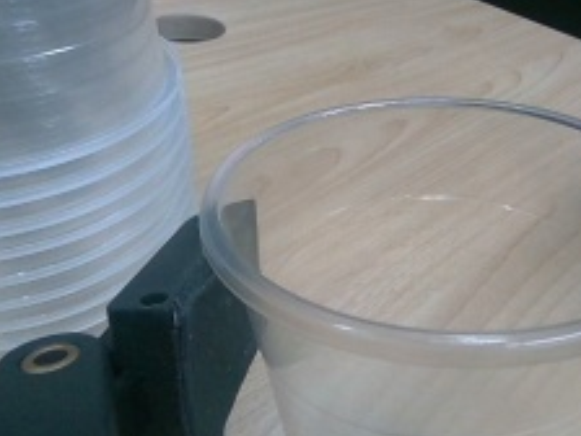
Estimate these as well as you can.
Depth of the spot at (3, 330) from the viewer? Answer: The spot at (3, 330) appears at a camera distance of 10.8 centimeters.
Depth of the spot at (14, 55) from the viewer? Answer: The spot at (14, 55) appears at a camera distance of 8.7 centimeters.
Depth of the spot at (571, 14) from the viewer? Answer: The spot at (571, 14) appears at a camera distance of 114.9 centimeters.
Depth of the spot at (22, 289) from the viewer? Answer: The spot at (22, 289) appears at a camera distance of 10.3 centimeters.
